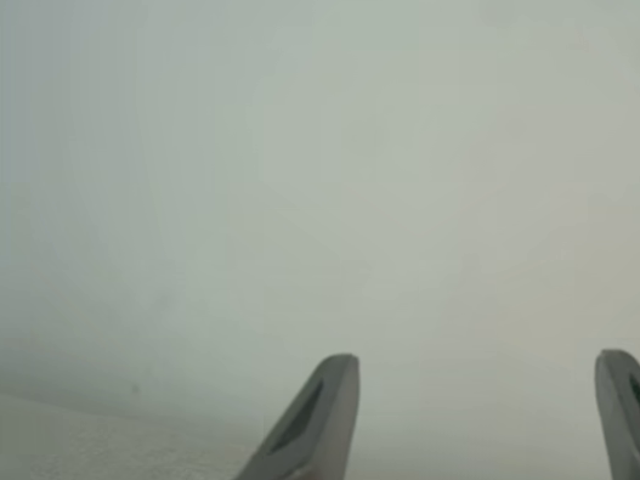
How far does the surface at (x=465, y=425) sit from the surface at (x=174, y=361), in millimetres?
about 240mm

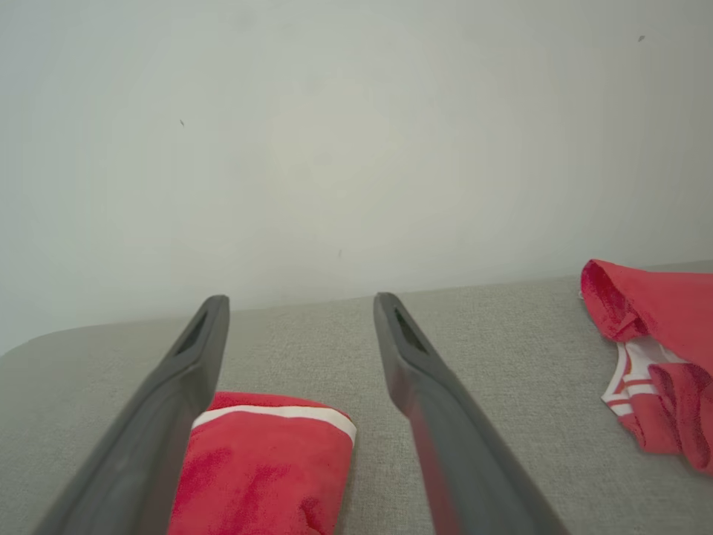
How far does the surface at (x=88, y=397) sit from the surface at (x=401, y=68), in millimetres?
about 527mm

